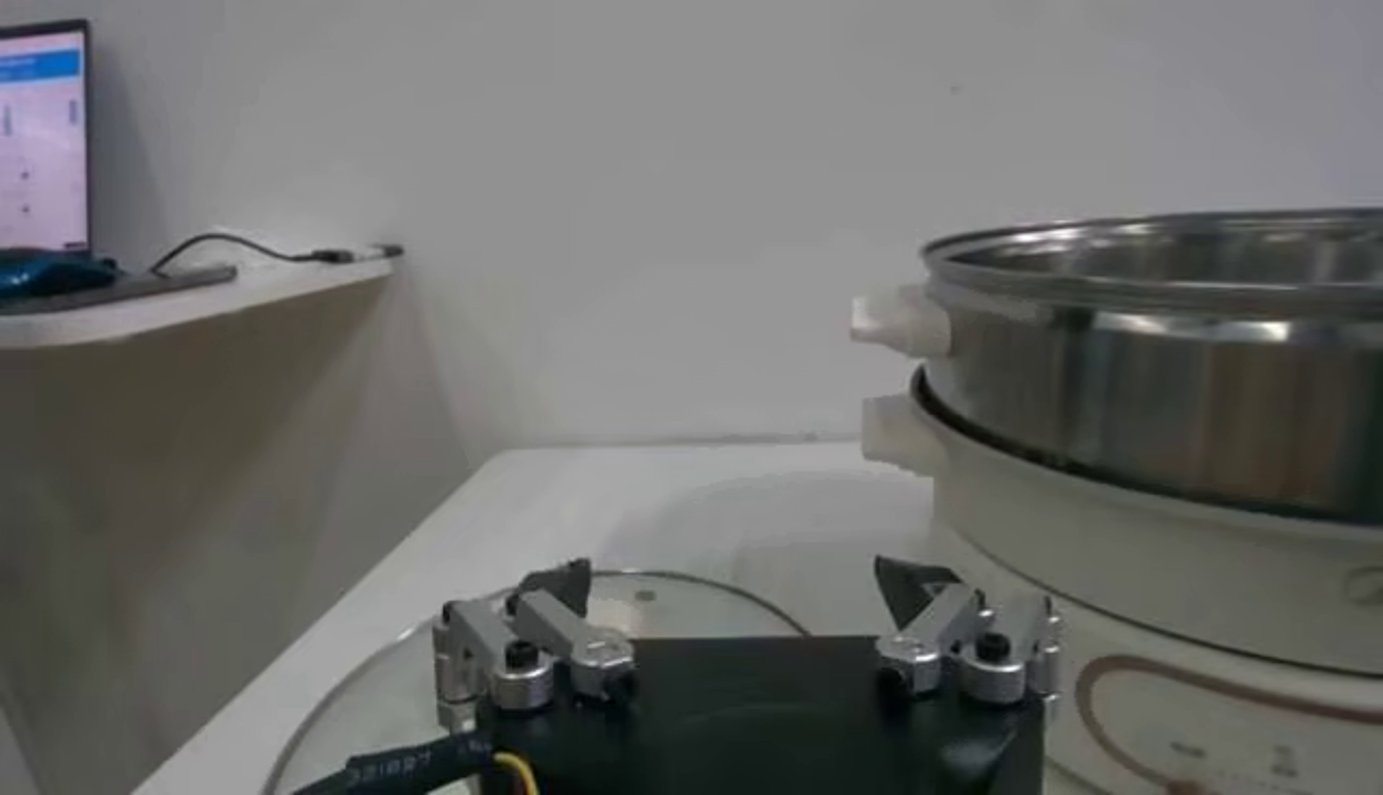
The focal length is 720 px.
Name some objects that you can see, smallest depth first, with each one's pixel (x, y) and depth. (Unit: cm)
1. stainless steel steamer pot: [1234, 359], 22.3 cm
2. white electric cooker: [1209, 649], 25.2 cm
3. glass lid: [387, 701], 39.7 cm
4. blue computer mouse: [27, 273], 50.4 cm
5. laptop: [46, 204], 72.5 cm

